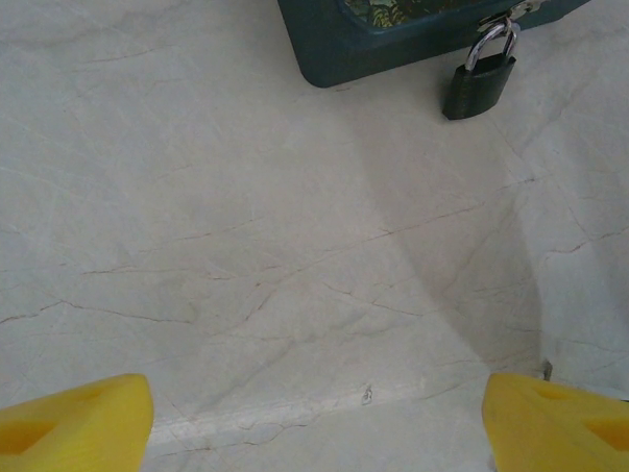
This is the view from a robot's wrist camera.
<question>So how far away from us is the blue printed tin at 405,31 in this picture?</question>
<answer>About 14.5 cm.</answer>
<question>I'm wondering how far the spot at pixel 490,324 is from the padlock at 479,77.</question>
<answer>About 13.9 cm apart.</answer>
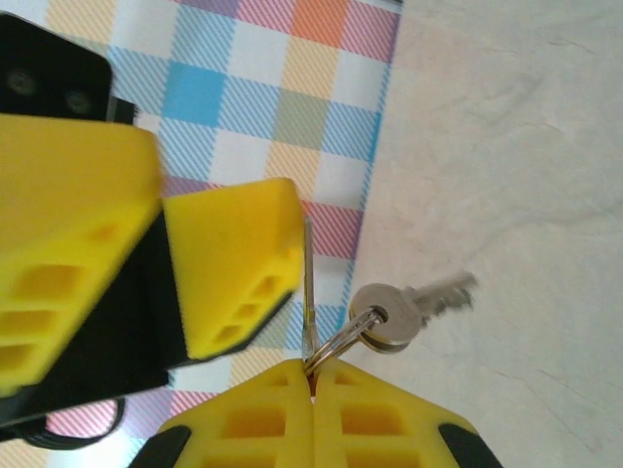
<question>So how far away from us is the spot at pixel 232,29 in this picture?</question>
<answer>About 62.1 cm.</answer>
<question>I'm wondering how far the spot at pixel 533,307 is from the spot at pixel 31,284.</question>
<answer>About 31.0 cm apart.</answer>
